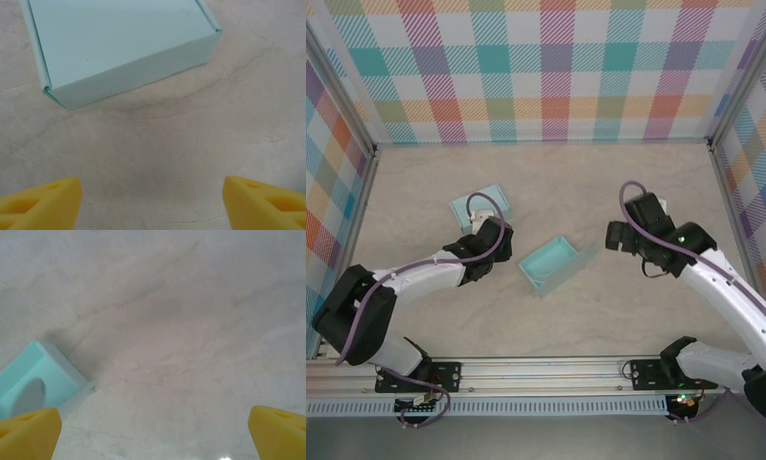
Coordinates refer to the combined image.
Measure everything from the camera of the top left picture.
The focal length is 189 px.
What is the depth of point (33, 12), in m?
0.162
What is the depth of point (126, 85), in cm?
17.5
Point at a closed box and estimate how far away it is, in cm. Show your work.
Position in the image: (119, 43)
Edges: (34, 54), (211, 54)
Apparent size = 211 − 34 = 177 px
Actual size ≈ 15.7 cm
Depth = focal length × actual size / apparent size = 189 × 15.7 / 177 = 16.8 cm
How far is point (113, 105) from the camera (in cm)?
18.0
